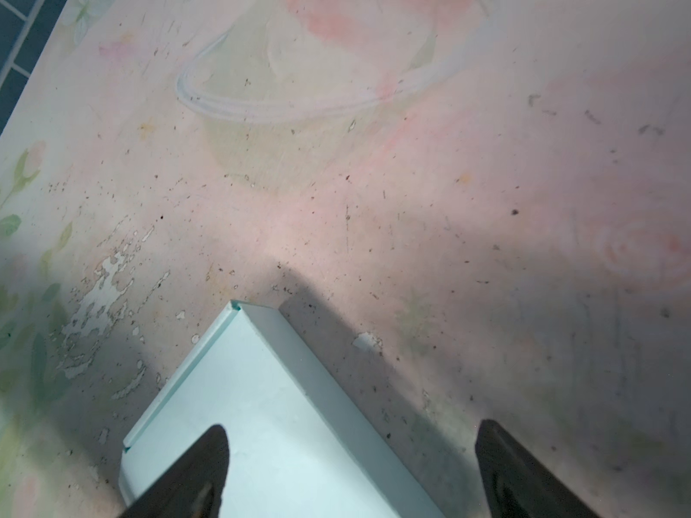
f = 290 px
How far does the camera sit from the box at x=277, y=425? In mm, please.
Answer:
134
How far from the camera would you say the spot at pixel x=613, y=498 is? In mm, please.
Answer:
119
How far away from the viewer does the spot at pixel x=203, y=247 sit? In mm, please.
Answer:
232
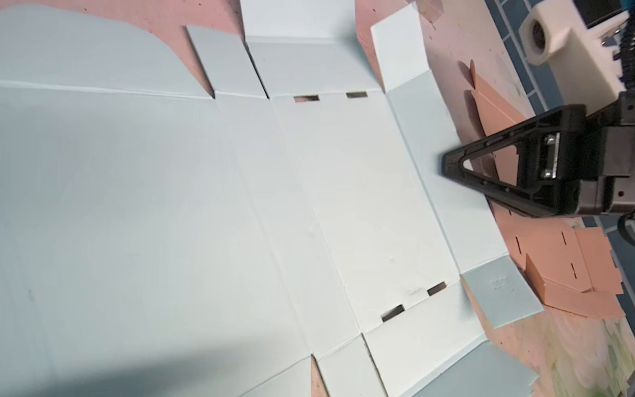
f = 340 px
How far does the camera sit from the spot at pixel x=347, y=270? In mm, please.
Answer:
206
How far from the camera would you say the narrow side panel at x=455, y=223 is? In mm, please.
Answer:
270
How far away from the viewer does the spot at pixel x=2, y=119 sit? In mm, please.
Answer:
143
